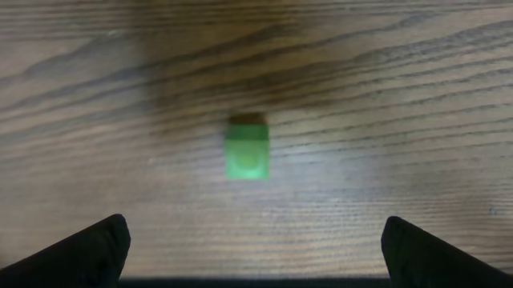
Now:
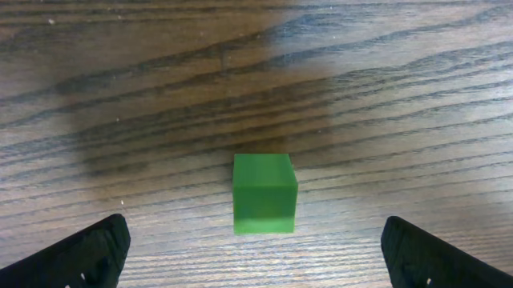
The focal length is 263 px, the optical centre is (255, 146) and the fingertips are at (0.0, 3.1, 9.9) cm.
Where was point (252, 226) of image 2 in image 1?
[238, 172]
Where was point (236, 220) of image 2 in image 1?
[227, 167]
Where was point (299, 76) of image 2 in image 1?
[273, 68]
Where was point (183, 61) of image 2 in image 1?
[194, 57]
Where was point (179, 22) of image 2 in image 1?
[190, 31]
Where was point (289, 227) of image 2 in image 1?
[266, 176]
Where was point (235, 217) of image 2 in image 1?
[226, 165]
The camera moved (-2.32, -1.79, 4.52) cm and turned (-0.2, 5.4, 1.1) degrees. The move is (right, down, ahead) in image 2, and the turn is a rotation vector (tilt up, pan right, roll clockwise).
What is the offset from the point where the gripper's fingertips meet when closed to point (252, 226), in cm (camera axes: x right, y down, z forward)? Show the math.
In image 1: (238, 172)
Lens distortion: small
Corrected for the turn = (238, 172) rotated by (0.2, -5.4, -1.1) degrees = (213, 172)
Disparity in y = 172 - 226 = -54 px
Pixels from centre = 172 - 146 = 26 px
Depth = (focal length * move down - pixels from centre * move ahead) / disparity = (263 * (-1.79) - 26 * 4.52) / (-54) = (-470.77 - 117.52) / (-54) = -588.29 / (-54) = 10.9 cm
Right of the camera = (x - centre x) * depth / focal length = (252 - 255) * 10.9 / 263 = -0.1 cm
Down from the camera = (y - centre y) * depth / focal length = (226 - 146) * 10.9 / 263 = 3.3 cm
Offset = (right, down, depth) - fingertips = (-0.1, 3.3, 10.9) - (0.0, 3.1, 9.9) = (-0.1, 0.2, 1.0) cm
Between the fingers? maybe
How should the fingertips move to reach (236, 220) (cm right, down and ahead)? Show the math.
In image 1: (227, 167)
Lens distortion: small
Corrected for the turn = (227, 167) rotated by (0.2, -5.4, -1.1) degrees = (202, 167)
Disparity in y = 167 - 220 = -53 px
Pixels from centre = 167 - 146 = 21 px
Depth = (focal length * move down - pixels from centre * move ahead) / disparity = (263 * (-1.79) - 21 * 4.52) / (-53) = (-470.77 - 94.92) / (-53) = -565.69 / (-53) = 10.7 cm
Right of the camera = (x - centre x) * depth / focal length = (236 - 255) * 10.7 / 263 = -0.8 cm
Down from the camera = (y - centre y) * depth / focal length = (220 - 146) * 10.7 / 263 = 3.0 cm
Offset = (right, down, depth) - fingertips = (-0.8, 3.0, 10.7) - (0.0, 3.1, 9.9) = (-0.8, -0.1, 0.8) cm
Between the fingers? maybe
